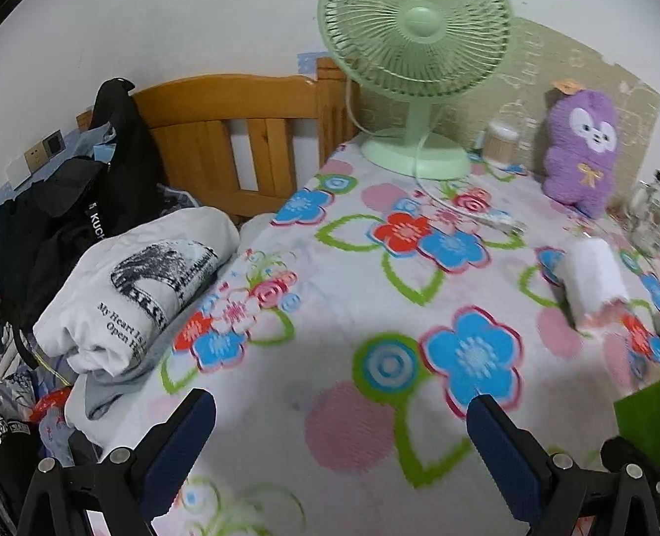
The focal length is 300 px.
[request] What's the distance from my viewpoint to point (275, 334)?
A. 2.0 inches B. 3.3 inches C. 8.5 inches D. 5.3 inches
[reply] C
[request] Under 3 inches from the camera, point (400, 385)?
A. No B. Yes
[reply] A
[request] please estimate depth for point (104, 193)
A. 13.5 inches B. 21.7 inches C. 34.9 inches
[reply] B
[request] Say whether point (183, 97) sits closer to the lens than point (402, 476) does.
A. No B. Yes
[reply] A
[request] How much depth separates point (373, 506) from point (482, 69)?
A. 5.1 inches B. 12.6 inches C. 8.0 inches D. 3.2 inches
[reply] A
